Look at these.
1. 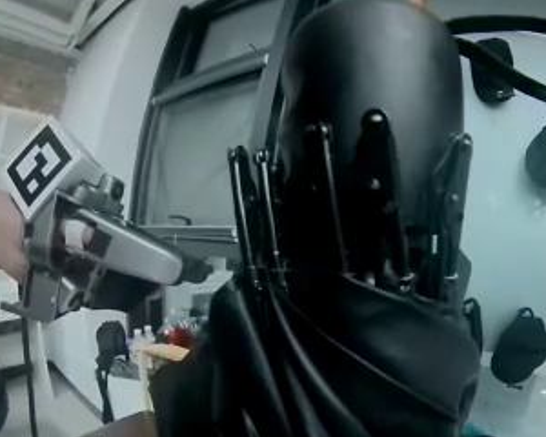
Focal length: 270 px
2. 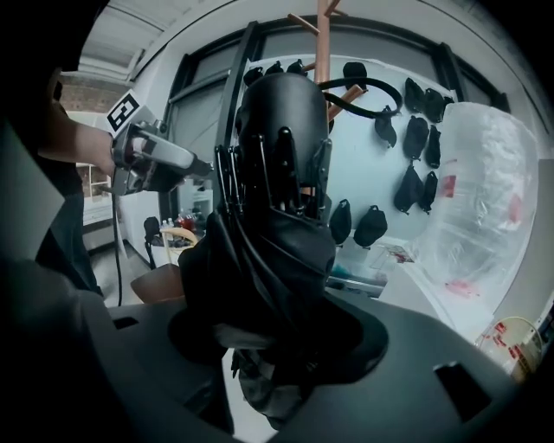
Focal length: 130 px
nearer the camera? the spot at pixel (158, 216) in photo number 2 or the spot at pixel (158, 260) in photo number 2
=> spot at pixel (158, 260) in photo number 2
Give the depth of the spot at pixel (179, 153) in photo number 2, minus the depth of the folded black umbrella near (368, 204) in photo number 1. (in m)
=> 0.06
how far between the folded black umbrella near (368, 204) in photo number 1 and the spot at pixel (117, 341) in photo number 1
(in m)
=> 1.64
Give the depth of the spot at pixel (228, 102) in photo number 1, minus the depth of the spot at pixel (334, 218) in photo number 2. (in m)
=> 0.67
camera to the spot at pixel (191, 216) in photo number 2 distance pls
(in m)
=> 1.34
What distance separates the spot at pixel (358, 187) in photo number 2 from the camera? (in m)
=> 0.68
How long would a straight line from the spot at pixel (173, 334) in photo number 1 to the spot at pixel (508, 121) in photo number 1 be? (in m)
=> 1.77
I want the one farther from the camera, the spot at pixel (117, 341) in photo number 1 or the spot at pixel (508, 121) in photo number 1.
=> spot at pixel (117, 341) in photo number 1
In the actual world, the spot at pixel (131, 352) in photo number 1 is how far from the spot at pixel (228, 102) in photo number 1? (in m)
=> 1.32
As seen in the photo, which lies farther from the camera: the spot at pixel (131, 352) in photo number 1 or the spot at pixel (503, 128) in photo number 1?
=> spot at pixel (131, 352) in photo number 1
